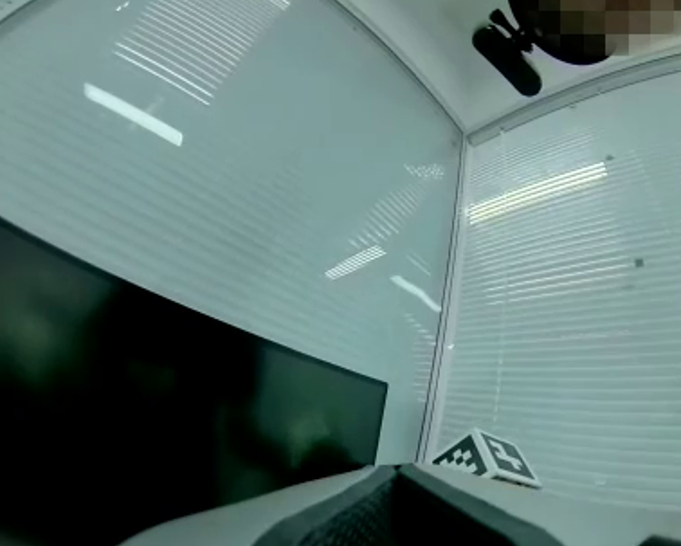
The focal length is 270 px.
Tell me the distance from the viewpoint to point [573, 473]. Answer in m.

0.301 m

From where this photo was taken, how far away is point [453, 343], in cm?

69.5 cm

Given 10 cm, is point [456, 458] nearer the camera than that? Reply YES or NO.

NO

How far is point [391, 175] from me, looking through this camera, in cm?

76.9 cm

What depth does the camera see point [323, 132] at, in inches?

26.0 in

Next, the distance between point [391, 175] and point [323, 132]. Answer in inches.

8.9 in

